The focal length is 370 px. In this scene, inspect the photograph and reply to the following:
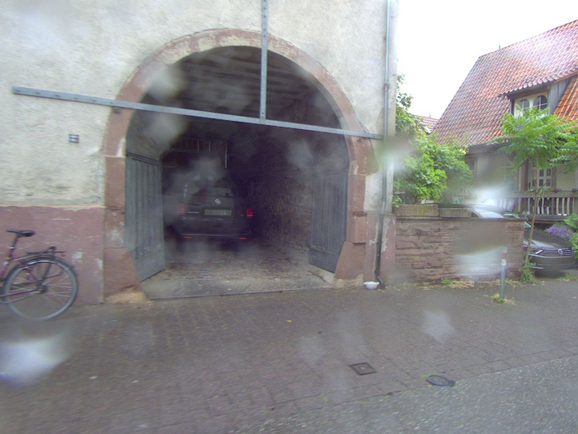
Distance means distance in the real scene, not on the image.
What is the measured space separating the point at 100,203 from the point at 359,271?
4203 millimetres

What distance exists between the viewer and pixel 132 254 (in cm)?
581

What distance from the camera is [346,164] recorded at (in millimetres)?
6709

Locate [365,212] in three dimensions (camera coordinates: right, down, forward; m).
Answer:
(1.40, -0.08, 6.64)

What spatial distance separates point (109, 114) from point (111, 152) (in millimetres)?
481

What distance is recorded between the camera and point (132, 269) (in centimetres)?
580

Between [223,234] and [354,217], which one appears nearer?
[354,217]

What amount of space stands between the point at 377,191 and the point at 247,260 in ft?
10.6

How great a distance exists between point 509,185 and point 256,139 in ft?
34.8

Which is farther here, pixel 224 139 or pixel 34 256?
pixel 224 139

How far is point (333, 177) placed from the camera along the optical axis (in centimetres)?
723

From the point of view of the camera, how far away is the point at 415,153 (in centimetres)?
904

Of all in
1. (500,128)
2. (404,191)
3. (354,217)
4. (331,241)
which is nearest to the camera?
(354,217)

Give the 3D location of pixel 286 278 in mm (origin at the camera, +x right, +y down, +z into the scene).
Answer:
(-37, 1091, 6877)

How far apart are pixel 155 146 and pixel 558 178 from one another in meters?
13.7

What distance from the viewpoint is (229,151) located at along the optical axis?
14922 mm

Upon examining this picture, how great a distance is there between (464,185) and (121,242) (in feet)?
31.1

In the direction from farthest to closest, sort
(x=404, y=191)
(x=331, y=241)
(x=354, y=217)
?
(x=404, y=191)
(x=331, y=241)
(x=354, y=217)

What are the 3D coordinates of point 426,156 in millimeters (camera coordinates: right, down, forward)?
(4187, -1770, 11018)

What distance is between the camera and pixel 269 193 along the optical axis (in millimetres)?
10801

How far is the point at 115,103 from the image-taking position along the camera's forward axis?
16.7ft

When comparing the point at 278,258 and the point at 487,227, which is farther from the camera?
the point at 278,258

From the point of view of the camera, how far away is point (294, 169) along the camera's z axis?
927 centimetres
